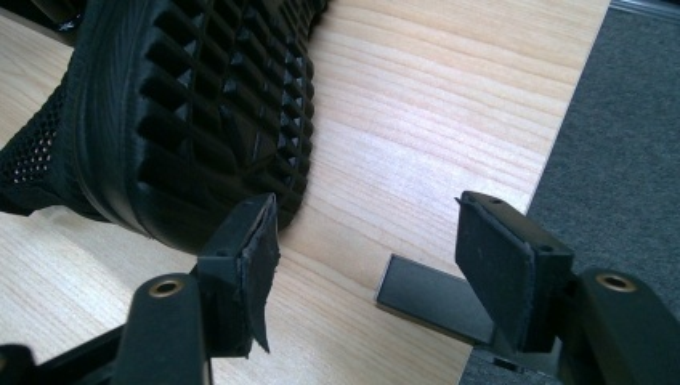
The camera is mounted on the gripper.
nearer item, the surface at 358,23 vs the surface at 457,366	the surface at 457,366
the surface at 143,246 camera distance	0.159m
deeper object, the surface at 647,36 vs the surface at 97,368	the surface at 647,36
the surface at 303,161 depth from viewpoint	0.149m
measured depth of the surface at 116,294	0.151m
